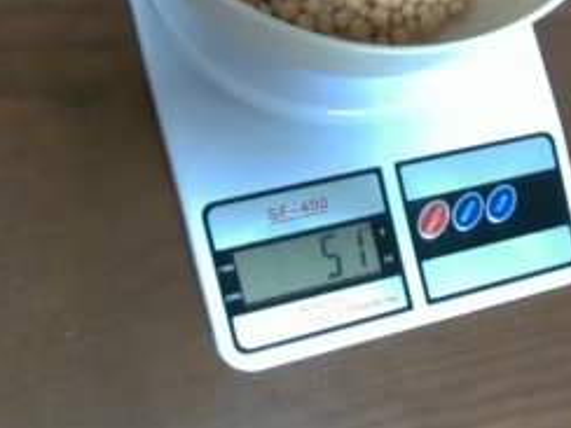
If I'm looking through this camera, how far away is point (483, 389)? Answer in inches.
Maybe 11.6 in.
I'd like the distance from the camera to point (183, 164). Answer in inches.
The depth is 10.9 in.
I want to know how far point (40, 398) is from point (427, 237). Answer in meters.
About 0.150 m.
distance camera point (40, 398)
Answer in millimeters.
Estimated at 278 mm.
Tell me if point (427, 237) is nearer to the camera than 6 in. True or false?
False.
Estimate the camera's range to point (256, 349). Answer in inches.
I'd say 10.8 in.
